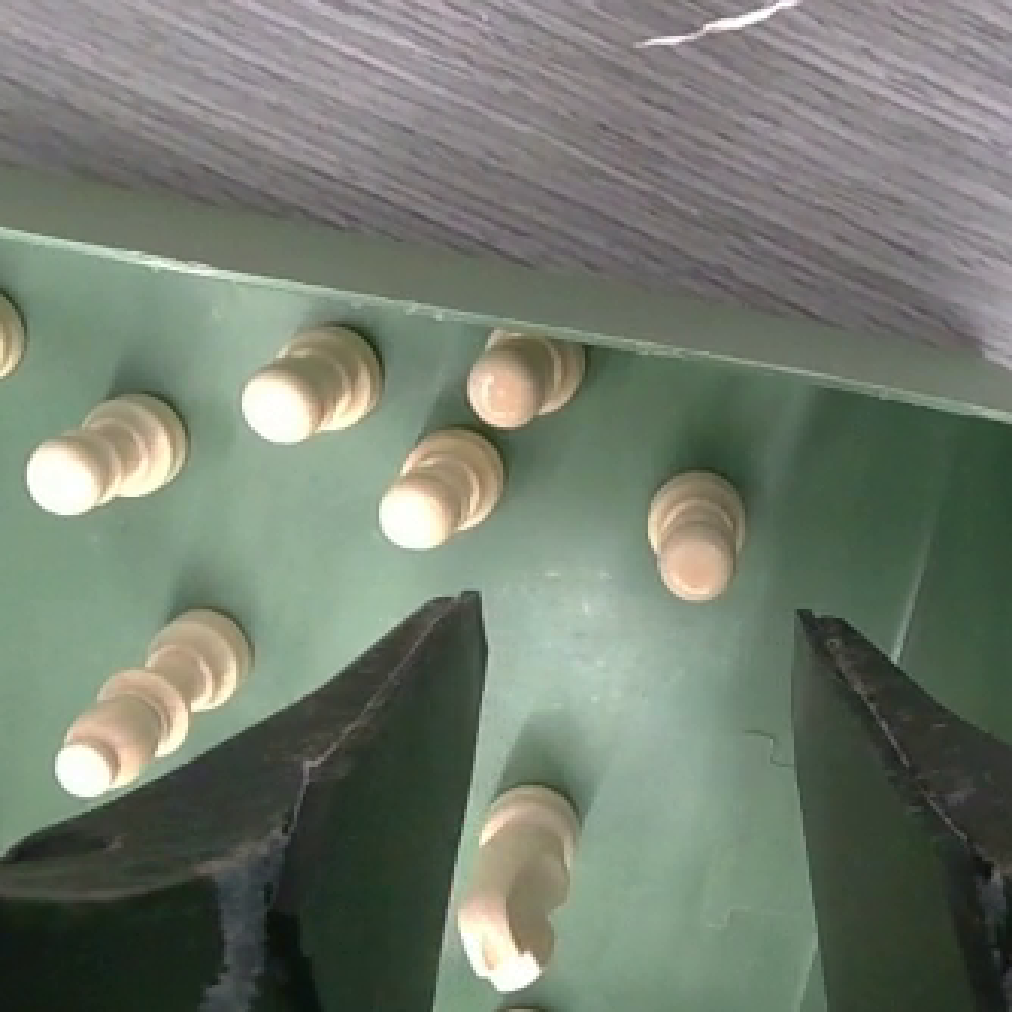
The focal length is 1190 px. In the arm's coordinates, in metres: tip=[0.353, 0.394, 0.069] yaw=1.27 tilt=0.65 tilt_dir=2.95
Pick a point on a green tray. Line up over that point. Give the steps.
Green tray: at (934, 504)
Going straight down, the gripper lands at: (653, 560)
Error right in the picture ≈ 0.044 m
Error up in the picture ≈ 0.007 m
Picture right, in the arm's axes = (cos(yaw), sin(yaw)) = (cos(1.27), sin(1.27)) = (0.296, 0.955)
Picture up, in the arm's axes = (-sin(yaw), cos(yaw)) = (-0.955, 0.296)
Move = error right · picture right + error up · picture up = 0.044 · (0.296, 0.955) + 0.007 · (-0.955, 0.296) = (0.006, 0.044) m
New position = tip + move = (0.353, 0.394) + (0.006, 0.044) = (0.359, 0.438) m
Distance to move = √(0.006² + 0.044²) = 0.044 m
Lined up to begin with (within 0.02 m)? 0.044 ≥ 0.02, so no
